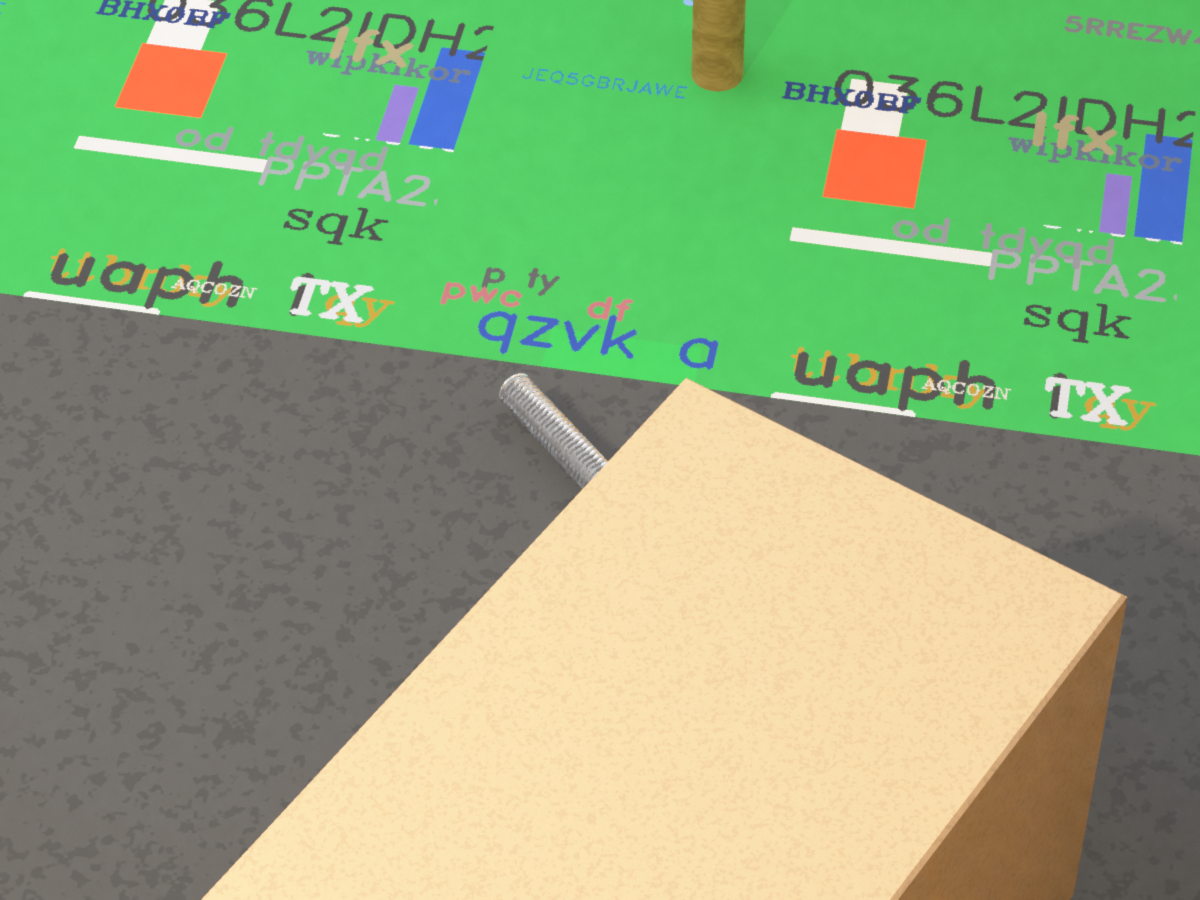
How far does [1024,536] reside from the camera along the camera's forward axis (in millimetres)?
665

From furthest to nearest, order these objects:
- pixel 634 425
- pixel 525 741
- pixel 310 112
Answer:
pixel 310 112, pixel 634 425, pixel 525 741

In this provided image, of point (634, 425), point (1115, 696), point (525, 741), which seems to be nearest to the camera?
point (525, 741)

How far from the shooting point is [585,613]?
0.537 metres

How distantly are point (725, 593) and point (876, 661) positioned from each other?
2.8 cm

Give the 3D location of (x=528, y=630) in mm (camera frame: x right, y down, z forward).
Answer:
(-12, 30, 534)

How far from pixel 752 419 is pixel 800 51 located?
47.57 inches

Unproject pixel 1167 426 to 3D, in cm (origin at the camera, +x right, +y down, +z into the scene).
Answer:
(27.5, -1.1, 156.7)

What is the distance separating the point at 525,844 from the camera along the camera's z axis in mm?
506

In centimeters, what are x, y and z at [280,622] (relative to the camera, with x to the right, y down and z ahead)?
(-6.4, 3.5, 65.1)

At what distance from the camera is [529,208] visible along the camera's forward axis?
1.672 meters

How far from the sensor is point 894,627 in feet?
1.753

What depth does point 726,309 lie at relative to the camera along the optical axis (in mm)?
1622

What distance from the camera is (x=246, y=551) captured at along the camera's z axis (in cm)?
66.3

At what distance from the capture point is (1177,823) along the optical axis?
24.26 inches

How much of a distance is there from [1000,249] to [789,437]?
1.105 m

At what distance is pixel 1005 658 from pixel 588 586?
0.230ft

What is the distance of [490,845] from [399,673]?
5.47 inches

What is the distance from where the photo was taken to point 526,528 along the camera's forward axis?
2.188 feet

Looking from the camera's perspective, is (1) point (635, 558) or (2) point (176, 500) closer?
(1) point (635, 558)

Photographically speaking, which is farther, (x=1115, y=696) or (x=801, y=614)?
(x=1115, y=696)

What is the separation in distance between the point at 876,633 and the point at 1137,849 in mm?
107
